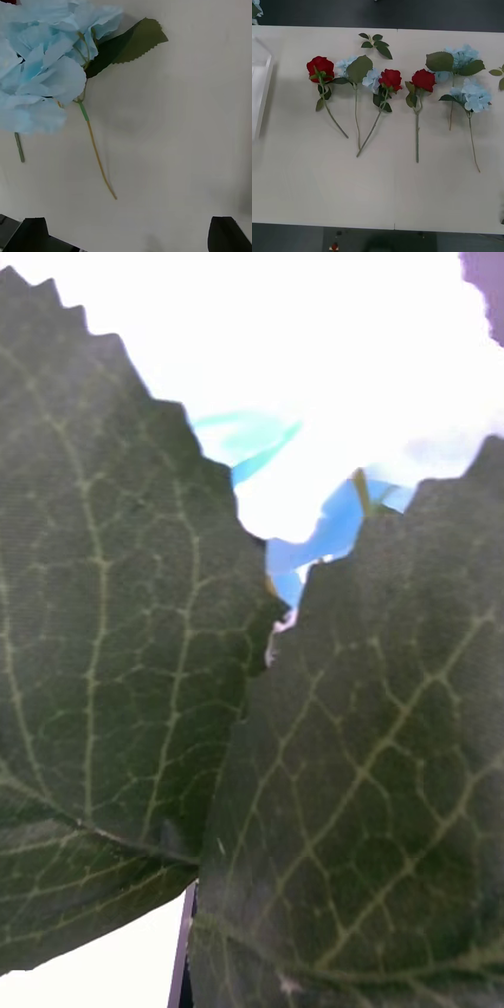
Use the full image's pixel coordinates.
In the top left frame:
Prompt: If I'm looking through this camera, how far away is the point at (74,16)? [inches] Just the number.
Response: 7.0

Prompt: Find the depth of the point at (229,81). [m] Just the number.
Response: 0.206

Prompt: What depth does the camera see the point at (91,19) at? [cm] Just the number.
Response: 18.7

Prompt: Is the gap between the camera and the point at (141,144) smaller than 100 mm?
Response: no

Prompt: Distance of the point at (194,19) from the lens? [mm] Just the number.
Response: 197

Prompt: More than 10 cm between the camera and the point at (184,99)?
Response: yes

